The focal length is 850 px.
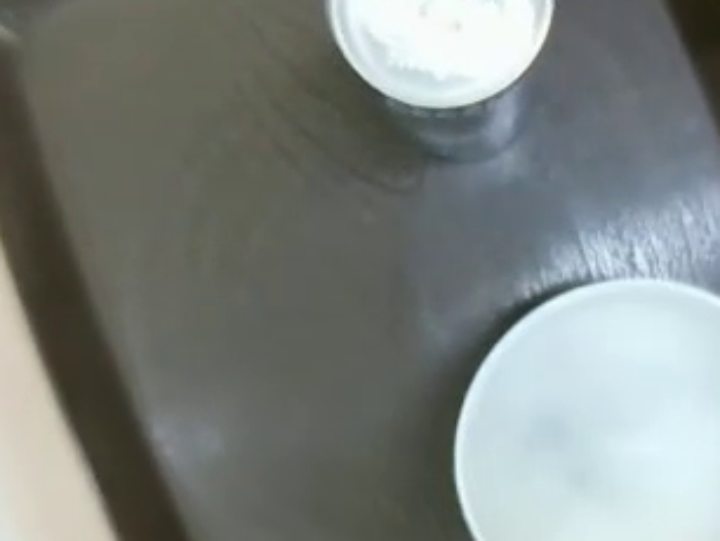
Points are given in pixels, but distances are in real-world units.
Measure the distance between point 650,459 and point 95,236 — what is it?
0.23m

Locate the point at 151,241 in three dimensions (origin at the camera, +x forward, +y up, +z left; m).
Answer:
(0.329, 0.012, 0.082)

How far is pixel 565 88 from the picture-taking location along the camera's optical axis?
0.30 m

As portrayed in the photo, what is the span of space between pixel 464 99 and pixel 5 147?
219mm

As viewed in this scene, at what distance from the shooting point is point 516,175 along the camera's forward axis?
11.98 inches

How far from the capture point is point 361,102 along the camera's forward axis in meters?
0.31

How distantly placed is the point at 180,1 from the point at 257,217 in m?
0.09

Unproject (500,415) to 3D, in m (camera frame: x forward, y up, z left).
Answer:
(0.268, -0.046, -0.044)

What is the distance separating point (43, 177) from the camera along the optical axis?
33.4 centimetres

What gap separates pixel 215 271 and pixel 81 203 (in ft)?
0.21

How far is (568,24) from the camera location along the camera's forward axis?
0.982ft

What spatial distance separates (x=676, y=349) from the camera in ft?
0.90

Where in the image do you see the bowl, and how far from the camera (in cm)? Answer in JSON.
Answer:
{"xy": [629, 455], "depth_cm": 29.6}

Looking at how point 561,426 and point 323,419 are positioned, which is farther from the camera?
point 323,419

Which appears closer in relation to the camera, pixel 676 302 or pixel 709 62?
pixel 676 302

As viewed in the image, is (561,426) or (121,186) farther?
(121,186)

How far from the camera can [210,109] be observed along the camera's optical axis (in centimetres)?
32.3

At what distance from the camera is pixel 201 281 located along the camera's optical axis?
1.069 feet
